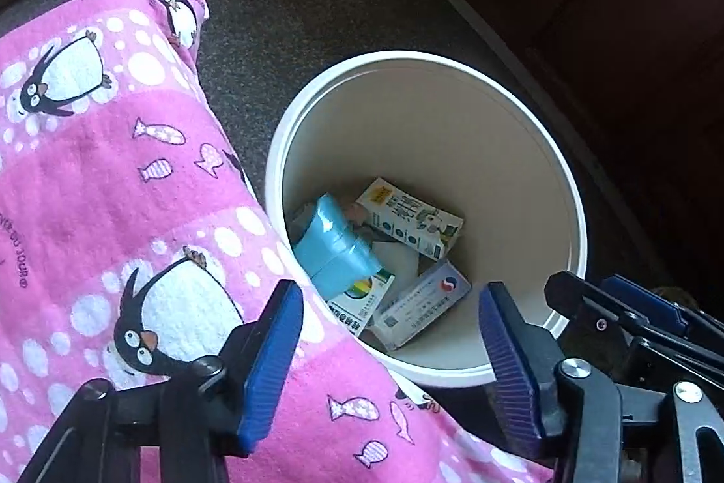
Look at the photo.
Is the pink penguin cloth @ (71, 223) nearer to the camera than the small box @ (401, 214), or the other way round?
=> pink penguin cloth
